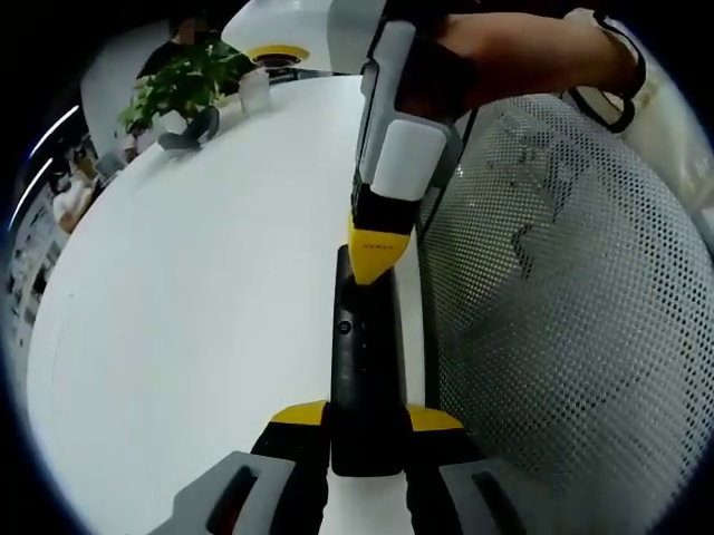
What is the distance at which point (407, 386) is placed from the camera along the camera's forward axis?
0.129 m

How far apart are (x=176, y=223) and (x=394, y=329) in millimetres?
286

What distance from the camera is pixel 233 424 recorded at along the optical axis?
113mm

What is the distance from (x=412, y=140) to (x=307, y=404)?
12.4cm

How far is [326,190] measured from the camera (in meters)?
0.233

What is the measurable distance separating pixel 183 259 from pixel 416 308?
225 millimetres

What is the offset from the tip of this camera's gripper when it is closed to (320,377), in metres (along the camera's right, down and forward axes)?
(-0.027, 0.005, 0.009)

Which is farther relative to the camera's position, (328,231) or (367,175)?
(328,231)

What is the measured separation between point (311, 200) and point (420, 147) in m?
0.179

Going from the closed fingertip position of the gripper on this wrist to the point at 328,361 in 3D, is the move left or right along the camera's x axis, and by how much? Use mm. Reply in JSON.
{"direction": "left", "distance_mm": 22}

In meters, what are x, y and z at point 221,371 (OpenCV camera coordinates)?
(-0.101, 0.058, 0.131)

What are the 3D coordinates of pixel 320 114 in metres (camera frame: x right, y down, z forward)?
(-0.104, -0.369, 0.402)

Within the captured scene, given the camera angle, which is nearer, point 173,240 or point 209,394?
point 209,394

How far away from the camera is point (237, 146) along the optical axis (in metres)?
0.328

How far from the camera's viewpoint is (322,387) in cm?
13.0

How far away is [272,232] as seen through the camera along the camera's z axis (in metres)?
0.198

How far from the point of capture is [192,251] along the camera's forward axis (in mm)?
188

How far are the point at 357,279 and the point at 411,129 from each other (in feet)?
0.285

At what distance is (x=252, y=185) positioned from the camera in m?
0.245

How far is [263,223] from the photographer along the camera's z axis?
20.5 centimetres

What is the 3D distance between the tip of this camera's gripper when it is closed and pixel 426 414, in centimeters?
4.1

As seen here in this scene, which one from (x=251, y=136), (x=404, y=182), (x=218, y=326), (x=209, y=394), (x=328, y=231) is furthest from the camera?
(x=251, y=136)

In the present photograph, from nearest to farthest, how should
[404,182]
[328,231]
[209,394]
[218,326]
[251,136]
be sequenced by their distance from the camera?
[404,182] < [209,394] < [218,326] < [328,231] < [251,136]

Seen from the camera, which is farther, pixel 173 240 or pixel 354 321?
pixel 173 240

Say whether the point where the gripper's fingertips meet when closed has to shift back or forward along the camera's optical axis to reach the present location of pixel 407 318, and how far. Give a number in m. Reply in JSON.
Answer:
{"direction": "forward", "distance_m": 0.028}

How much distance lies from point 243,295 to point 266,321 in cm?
3.2

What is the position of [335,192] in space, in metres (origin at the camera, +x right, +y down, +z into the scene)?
(-0.035, -0.097, 0.230)
